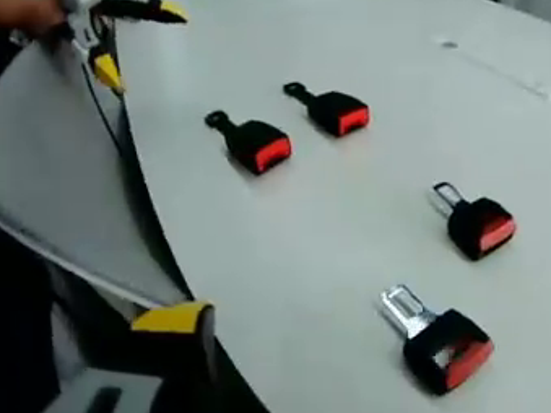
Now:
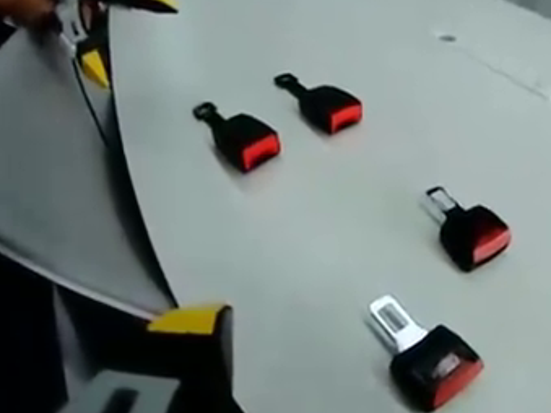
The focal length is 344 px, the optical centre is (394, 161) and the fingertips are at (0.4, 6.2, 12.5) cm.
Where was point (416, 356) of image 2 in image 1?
[427, 340]
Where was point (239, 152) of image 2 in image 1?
[252, 155]
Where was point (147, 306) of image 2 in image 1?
[160, 299]
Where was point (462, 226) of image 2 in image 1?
[468, 218]
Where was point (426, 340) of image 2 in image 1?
[437, 324]
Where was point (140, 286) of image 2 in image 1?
[156, 281]
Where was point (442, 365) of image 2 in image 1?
[454, 347]
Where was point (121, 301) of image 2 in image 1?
[136, 294]
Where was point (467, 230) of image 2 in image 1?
[473, 221]
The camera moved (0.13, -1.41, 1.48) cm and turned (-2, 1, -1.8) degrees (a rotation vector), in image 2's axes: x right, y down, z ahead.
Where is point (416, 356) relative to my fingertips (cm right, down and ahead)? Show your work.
Same point in image 1: (427, 340)
Lens distortion: too large to triangulate
Estimated depth ≈ 19.6 cm
Right of the camera ≈ 1.4 cm
Down from the camera ≈ 12.6 cm
From the fingertips = (right, down, depth) − fingertips = (1.4, 12.6, 19.6) − (0.4, 6.2, 12.5) = (1.0, 6.4, 7.1) cm
Would the fingertips close on that exact spot? no
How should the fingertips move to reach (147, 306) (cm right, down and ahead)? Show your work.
Same point in image 1: (160, 299)
Lens distortion: too large to triangulate
Estimated depth ≈ 19.0 cm
Right of the camera ≈ -18.4 cm
Down from the camera ≈ 10.8 cm
From the fingertips = (right, down, depth) − fingertips = (-18.4, 10.8, 19.0) − (0.4, 6.2, 12.5) = (-18.8, 4.6, 6.5) cm
Would the fingertips close on that exact spot? no
